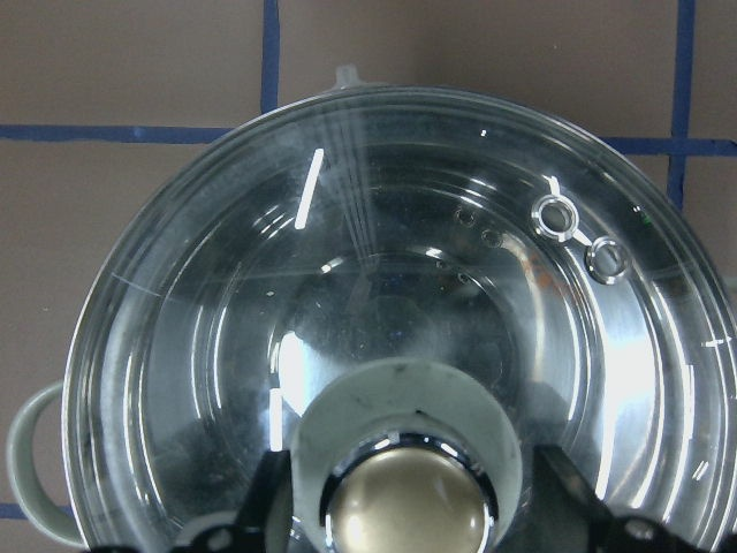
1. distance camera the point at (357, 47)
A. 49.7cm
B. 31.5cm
B
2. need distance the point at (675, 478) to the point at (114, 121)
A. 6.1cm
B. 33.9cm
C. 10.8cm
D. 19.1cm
B
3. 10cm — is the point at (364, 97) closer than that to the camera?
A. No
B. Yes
A
